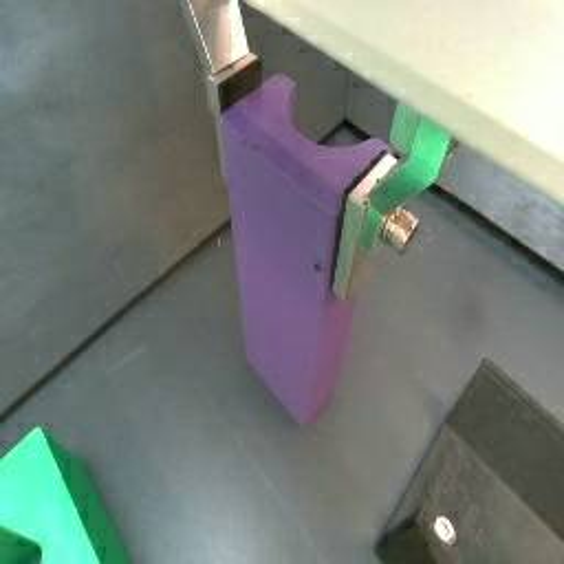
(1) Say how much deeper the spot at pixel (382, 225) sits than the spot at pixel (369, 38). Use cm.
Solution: About 3.7 centimeters.
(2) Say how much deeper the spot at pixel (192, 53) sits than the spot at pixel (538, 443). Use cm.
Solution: About 8.6 centimeters.
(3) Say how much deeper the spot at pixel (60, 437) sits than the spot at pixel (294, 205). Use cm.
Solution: About 10.5 centimeters.
